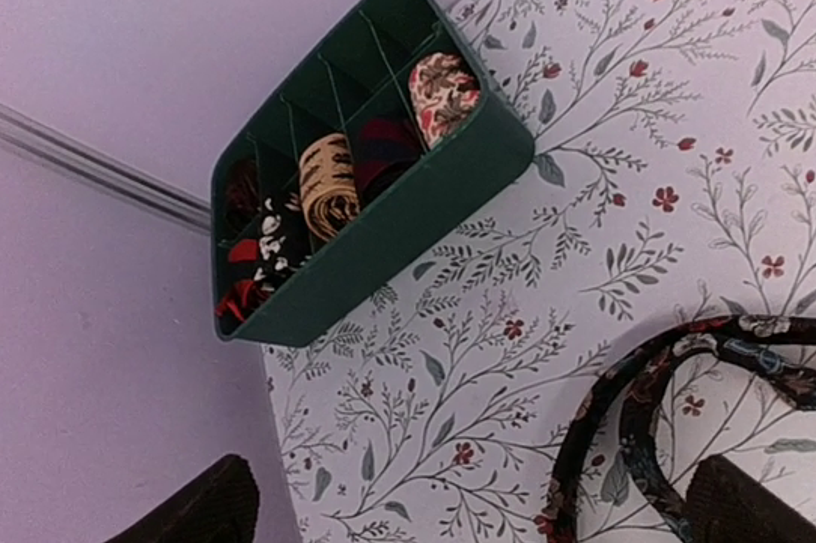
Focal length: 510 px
Relative to the jaws, the side-to-side position of the small roll at (330, 200) is 10.8 centimetres to the left.
Only counting the approach direction, the small roll at (330, 200) is forward of the fingertip plane by 28.9 centimetres.
